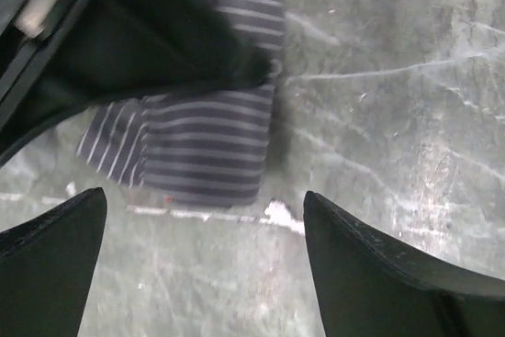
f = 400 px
Input: The thin grey pinstriped cloth underwear at (179, 145) on the left side of the tool? Yes or no?
Output: yes
Input: Distance the end effector must still advance to come level with the thin grey pinstriped cloth underwear at (179, 145)?
Output: 38 mm
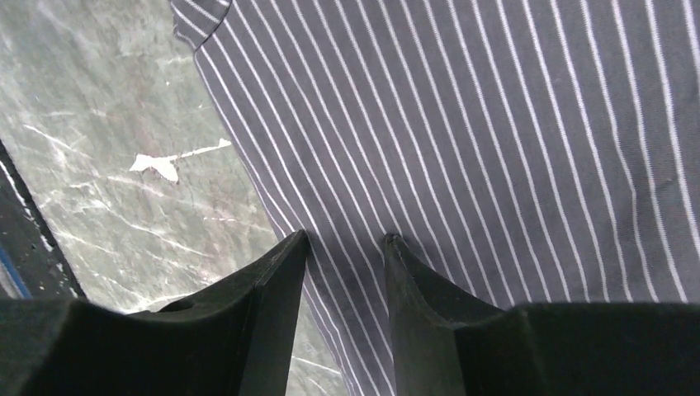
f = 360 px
Input: The thin grey pinstriped cloth underwear at (475, 125) on the left side of the tool? Yes or no?
Output: no
Input: Distance the end effector must still advance to come level with the thin grey pinstriped cloth underwear at (475, 125)?
Output: 13 mm
